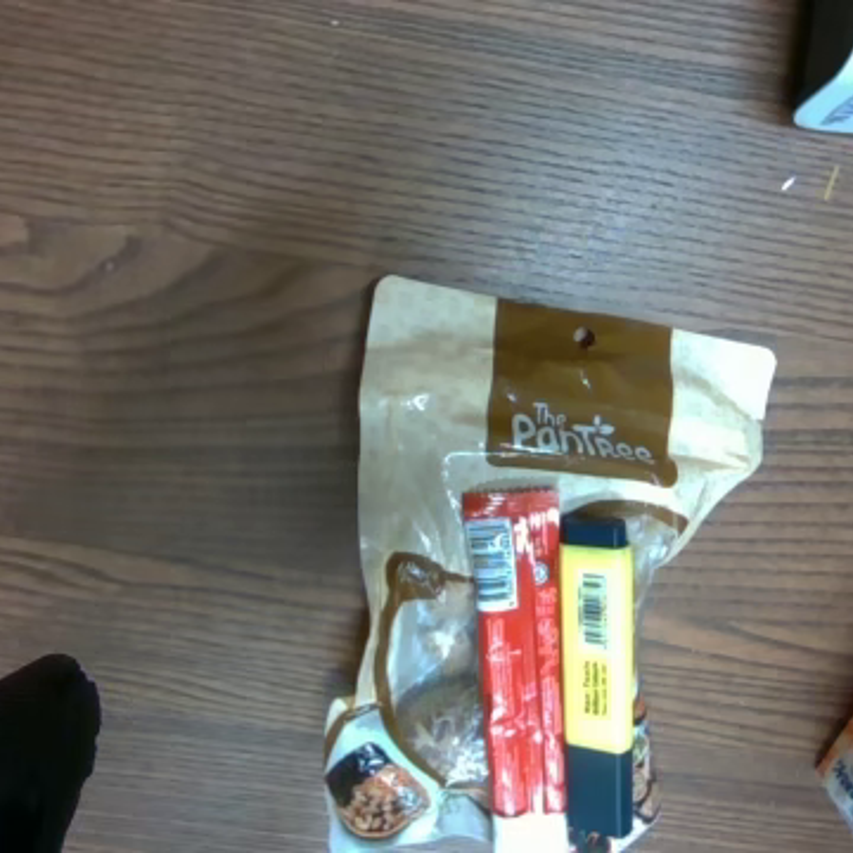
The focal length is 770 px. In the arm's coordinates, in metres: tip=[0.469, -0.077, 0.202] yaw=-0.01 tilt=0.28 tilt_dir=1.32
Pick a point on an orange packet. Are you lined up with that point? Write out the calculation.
Orange packet: pixel (849, 768)
Spot straight below the gripper: (439, 436)
Error right in the picture ≈ 0.170 m
Error up in the picture ≈ -0.144 m
Picture right, in the arm's axes = (cos(yaw), sin(yaw)) = (cos(-0.01), sin(-0.01)) = (1.000, -0.010)
Picture up, in the arm's axes = (-sin(yaw), cos(yaw)) = (0.010, 1.000)
Move = error right * picture right + error up * picture up = 0.170 * (1.000, -0.010) + (-0.144) * (0.010, 1.000) = (0.169, -0.146) m
Target = tip + move = (0.469, -0.077) + (0.169, -0.146) = (0.638, -0.223) m
Distance to move = sqrt(0.169^2 + (-0.146)^2) = 0.223 m
Lined up (within 0.02 m)? 0.223 >= 0.02, so no
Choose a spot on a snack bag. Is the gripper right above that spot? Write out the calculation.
Snack bag: pixel (593, 406)
Spot straight below the gripper: (439, 436)
Error right in the picture ≈ 0.055 m
Error up in the picture ≈ 0.009 m
Picture right, in the arm's axes = (cos(yaw), sin(yaw)) = (cos(-0.01), sin(-0.01)) = (1.000, -0.010)
Picture up, in the arm's axes = (-sin(yaw), cos(yaw)) = (0.010, 1.000)
Move = error right * picture right + error up * picture up = 0.055 * (1.000, -0.010) + 0.009 * (0.010, 1.000) = (0.055, 0.008) m
Target = tip + move = (0.469, -0.077) + (0.055, 0.008) = (0.524, -0.069) m
Distance to move = sqrt(0.055^2 + 0.008^2) = 0.056 m
Lined up (within 0.02 m)? 0.056 >= 0.02, so no
